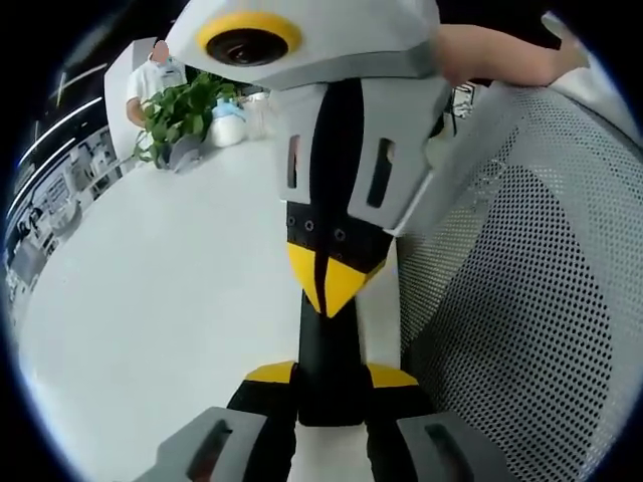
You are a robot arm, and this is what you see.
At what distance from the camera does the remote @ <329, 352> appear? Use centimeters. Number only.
12.4

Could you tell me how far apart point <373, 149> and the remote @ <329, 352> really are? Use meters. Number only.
0.116

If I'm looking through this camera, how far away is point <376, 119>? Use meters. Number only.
0.065

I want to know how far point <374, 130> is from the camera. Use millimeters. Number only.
67

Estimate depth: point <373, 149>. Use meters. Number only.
0.072

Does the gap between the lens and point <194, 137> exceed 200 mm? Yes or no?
Yes.

